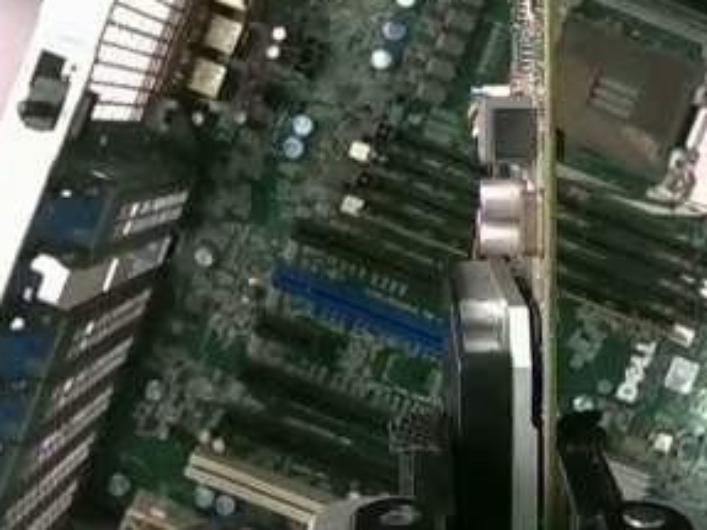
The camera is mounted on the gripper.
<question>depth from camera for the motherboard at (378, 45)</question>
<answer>0.383 m</answer>
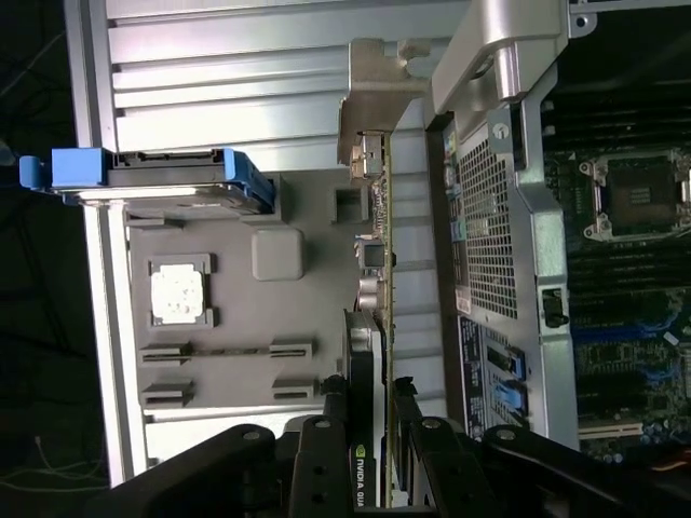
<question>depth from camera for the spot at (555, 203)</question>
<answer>0.218 m</answer>
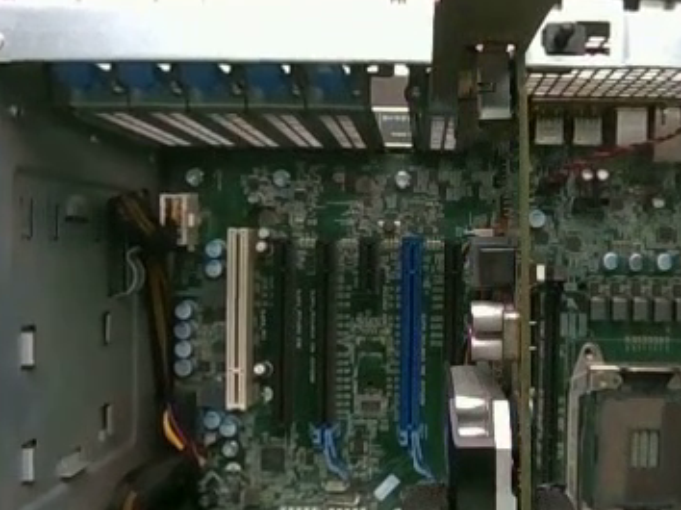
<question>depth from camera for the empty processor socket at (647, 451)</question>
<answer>0.350 m</answer>
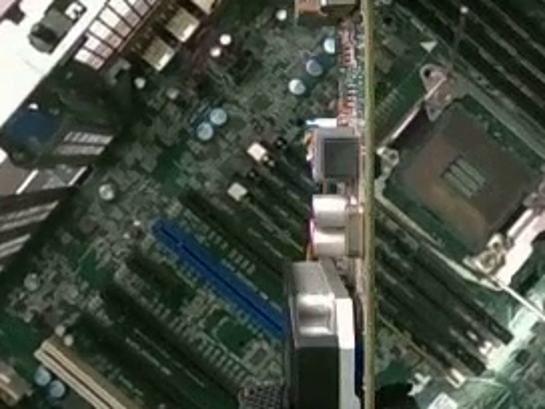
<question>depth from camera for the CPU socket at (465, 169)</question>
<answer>0.389 m</answer>
